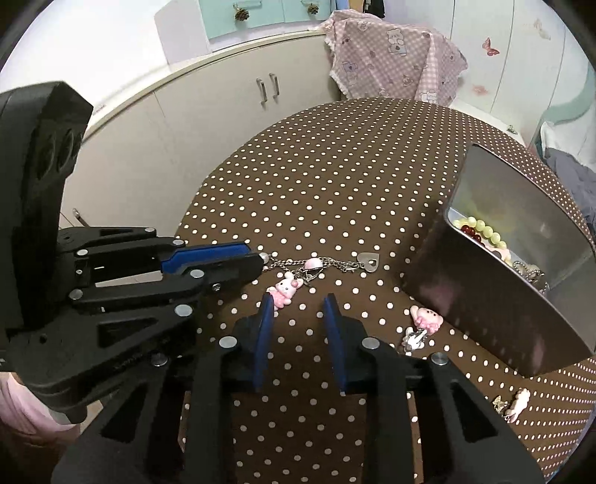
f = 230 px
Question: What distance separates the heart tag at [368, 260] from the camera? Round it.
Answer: approx. 14 cm

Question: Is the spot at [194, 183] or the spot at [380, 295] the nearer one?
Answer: the spot at [380, 295]

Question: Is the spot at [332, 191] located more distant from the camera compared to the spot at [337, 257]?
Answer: yes

